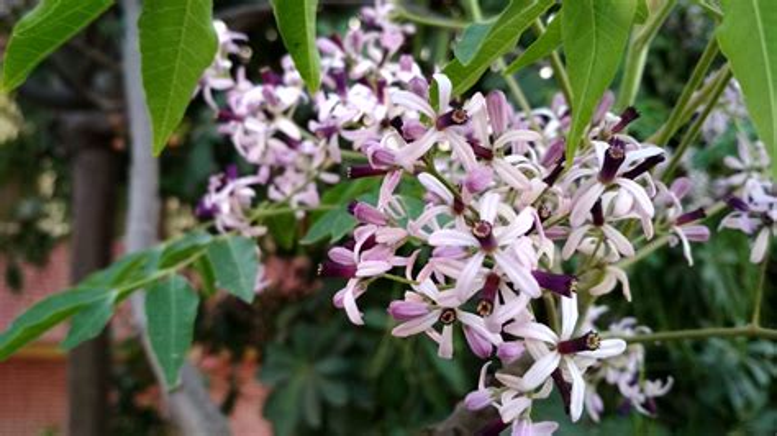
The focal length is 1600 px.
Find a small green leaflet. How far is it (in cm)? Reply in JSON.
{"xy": [171, 323], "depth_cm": 37.0}
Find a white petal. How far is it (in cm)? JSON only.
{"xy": [469, 277], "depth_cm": 26.0}
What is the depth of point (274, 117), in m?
0.415
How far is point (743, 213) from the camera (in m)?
0.363
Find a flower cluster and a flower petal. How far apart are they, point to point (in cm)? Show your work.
Flower cluster: at (508, 241), depth ≈ 26.3 cm
Flower petal: at (576, 390), depth ≈ 26.7 cm
Difference across the image ≈ 2.8 cm
Depth difference = 26.7 - 26.3 = 0.4 cm
Straight-line distance = sqrt(difference across the image^2 + depth difference^2) = sqrt(2.8^2 + 0.4^2) = 2.8 cm
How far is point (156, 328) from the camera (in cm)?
36.8
